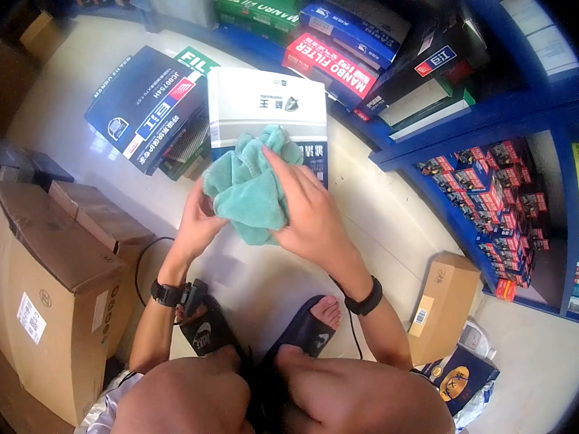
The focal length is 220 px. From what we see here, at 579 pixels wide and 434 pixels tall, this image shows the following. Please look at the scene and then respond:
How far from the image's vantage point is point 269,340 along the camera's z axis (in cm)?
54.4

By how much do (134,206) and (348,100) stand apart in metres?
0.563

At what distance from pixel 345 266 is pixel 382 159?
0.396 metres

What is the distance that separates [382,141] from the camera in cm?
50.3

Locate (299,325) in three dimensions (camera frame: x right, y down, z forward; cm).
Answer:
(2.9, 28.0, 52.7)

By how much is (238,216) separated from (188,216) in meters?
0.091

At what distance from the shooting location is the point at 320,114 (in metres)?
0.403

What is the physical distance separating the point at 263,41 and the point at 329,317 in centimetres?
72.1

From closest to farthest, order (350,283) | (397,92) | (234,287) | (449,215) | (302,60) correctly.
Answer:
(350,283), (397,92), (302,60), (234,287), (449,215)

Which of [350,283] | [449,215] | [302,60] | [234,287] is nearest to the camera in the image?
[350,283]

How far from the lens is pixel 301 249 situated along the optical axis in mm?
279

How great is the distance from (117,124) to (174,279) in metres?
0.310

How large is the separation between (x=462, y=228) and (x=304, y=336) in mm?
608

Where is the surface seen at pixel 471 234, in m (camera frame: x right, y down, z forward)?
(0.617, 0.050, 0.563)

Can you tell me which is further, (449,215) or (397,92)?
(449,215)

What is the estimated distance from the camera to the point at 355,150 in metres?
0.585

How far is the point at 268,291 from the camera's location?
535 millimetres

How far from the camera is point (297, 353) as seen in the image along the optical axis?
0.439 metres

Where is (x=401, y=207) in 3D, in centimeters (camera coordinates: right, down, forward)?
(33.5, -3.2, 60.8)

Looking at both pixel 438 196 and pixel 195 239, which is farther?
pixel 438 196

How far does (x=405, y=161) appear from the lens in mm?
507

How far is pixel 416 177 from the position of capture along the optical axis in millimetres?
534
